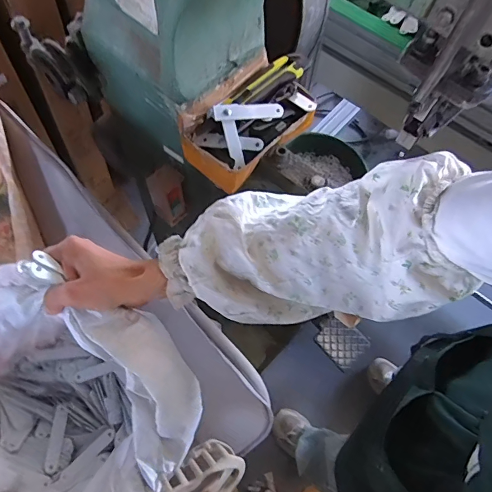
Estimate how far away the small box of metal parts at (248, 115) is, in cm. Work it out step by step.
Edge pixels: (185, 160), (301, 59)
Real span ≈ 21.6 cm
Span in pixels = sqrt((301 - 185)^2 + (160 - 59)^2) = 154 px
Focal length ≈ 400 px
Depth = focal length * real span / span in pixels = 400 * 21.6 / 154 = 56.1 cm
